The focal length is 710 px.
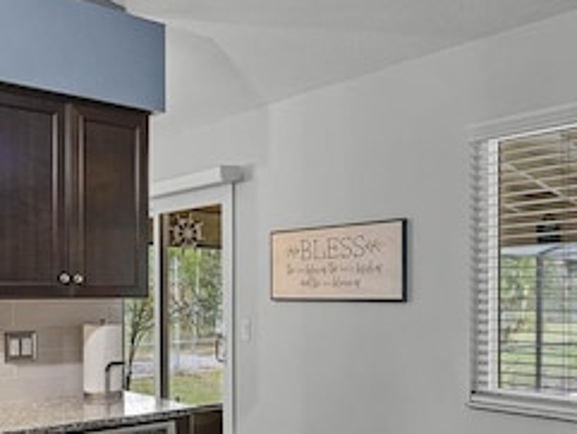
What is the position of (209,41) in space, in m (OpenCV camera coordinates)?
(-0.38, -0.84, 3.66)

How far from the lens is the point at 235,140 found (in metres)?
4.79

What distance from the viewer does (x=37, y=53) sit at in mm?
2920

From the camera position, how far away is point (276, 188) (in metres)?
4.43

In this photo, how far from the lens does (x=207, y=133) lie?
5063 millimetres

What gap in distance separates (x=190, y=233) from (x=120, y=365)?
2.13 metres

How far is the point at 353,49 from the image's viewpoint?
3595mm

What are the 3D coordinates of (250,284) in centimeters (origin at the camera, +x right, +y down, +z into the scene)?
(-24, 44, 459)

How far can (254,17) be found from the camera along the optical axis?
3.35 meters

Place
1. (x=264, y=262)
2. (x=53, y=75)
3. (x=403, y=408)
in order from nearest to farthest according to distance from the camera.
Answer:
(x=53, y=75) < (x=403, y=408) < (x=264, y=262)

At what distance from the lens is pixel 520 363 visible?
10.3 feet

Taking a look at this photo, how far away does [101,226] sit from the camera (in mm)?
3071

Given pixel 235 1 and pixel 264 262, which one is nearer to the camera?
pixel 235 1

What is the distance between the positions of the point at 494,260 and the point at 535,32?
101cm

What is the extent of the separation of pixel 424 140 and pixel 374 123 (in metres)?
0.36

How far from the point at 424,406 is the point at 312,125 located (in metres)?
1.73

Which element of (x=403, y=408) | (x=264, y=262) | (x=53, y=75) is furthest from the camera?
(x=264, y=262)

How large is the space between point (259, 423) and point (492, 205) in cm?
208

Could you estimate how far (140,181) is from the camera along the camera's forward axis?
3207 millimetres

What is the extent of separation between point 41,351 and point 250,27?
5.75 ft

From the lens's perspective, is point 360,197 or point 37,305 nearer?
point 37,305

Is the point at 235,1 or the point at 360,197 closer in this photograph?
the point at 235,1

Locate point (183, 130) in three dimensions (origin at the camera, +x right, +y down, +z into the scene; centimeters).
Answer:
(-74, -60, 526)
